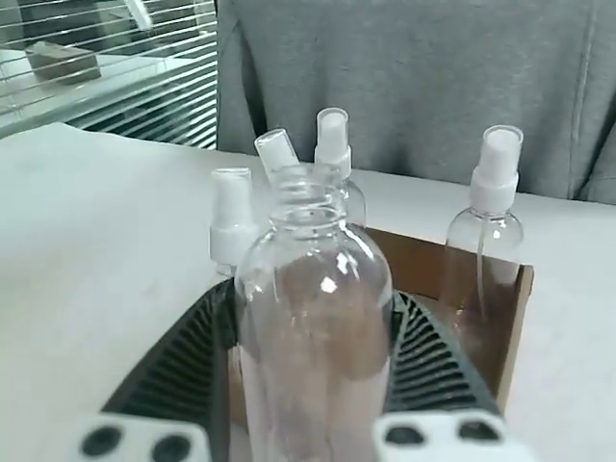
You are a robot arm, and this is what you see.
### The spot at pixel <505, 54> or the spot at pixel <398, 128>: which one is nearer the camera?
spot at pixel <505, 54>

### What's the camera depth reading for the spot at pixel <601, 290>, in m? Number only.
0.346

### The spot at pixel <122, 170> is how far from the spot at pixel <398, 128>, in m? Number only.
0.334

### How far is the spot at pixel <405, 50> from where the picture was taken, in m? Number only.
0.429

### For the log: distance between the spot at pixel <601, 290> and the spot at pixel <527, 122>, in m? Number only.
0.174

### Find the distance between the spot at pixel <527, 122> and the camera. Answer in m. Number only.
0.427

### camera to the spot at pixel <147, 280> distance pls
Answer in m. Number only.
0.361

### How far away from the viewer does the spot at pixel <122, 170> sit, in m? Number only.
0.532

